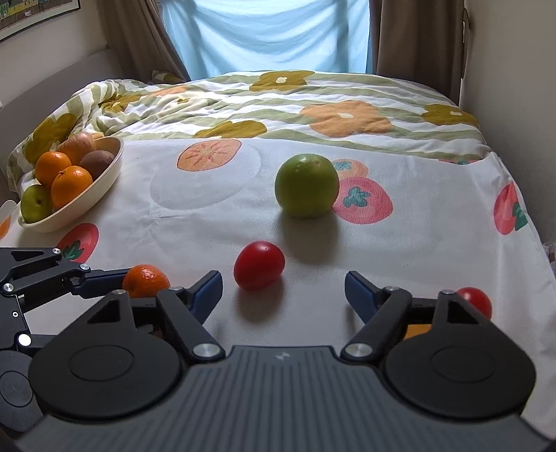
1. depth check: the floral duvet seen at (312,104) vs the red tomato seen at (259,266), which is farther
That would be the floral duvet.
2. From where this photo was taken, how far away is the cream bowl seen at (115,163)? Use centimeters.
I'd say 26.2 centimeters.
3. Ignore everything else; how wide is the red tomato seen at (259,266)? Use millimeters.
It's about 31 millimeters across.
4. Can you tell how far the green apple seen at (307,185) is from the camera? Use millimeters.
About 192 millimeters.
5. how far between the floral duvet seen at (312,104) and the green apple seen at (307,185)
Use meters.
About 0.743 meters.
